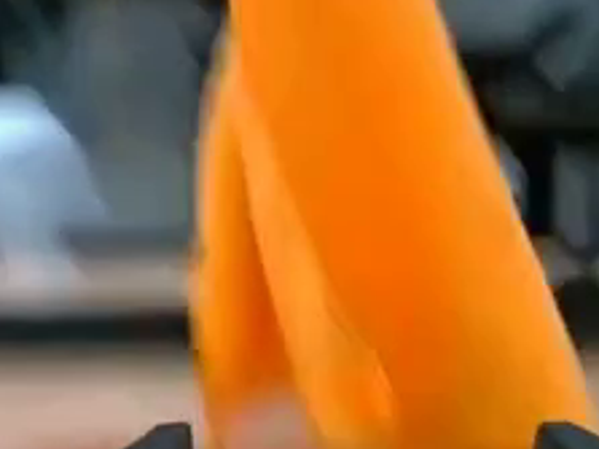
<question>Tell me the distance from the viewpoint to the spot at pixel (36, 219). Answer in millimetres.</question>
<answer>About 2619 mm.</answer>
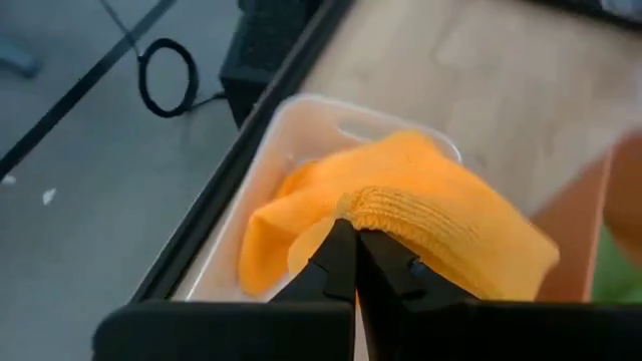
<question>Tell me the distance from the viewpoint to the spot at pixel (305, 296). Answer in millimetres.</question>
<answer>About 61 mm.</answer>
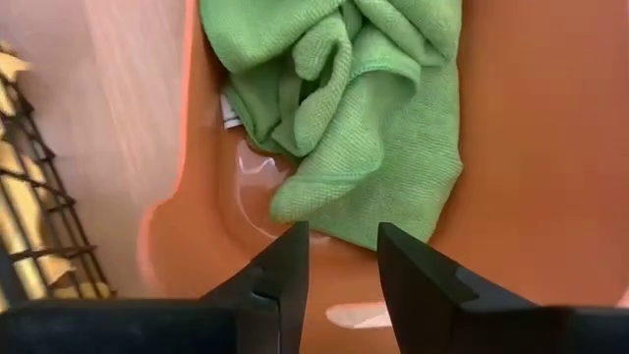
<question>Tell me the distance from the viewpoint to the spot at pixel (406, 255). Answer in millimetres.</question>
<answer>About 81 mm.</answer>
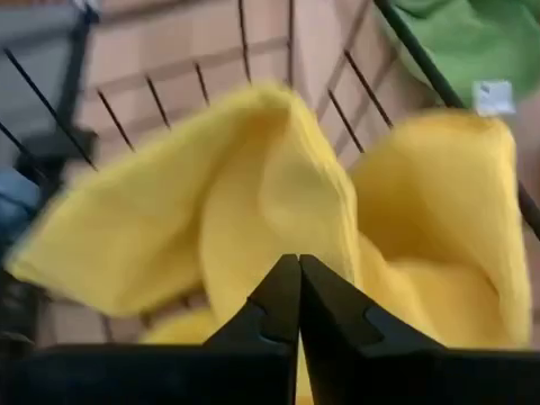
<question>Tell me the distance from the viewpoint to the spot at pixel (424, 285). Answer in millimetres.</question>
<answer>About 124 mm.</answer>
